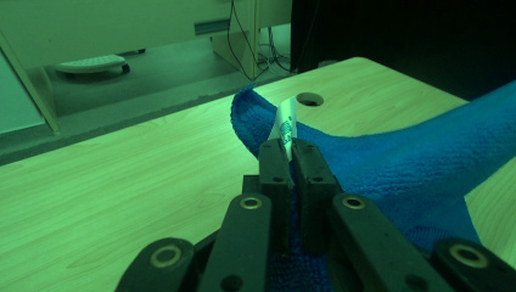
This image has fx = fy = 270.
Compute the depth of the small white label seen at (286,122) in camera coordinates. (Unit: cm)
Approx. 12.5 cm.
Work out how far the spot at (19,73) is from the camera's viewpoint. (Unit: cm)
Approx. 108.0 cm.
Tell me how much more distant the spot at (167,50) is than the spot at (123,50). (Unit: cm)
Approx. 77.8 cm.
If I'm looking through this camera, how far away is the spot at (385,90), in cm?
Approx. 50.9 cm.
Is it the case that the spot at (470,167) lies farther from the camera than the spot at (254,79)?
No.
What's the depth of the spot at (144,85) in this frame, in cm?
Approx. 163.9 cm.
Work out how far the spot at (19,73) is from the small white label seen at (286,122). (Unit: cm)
Approx. 140.9 cm.
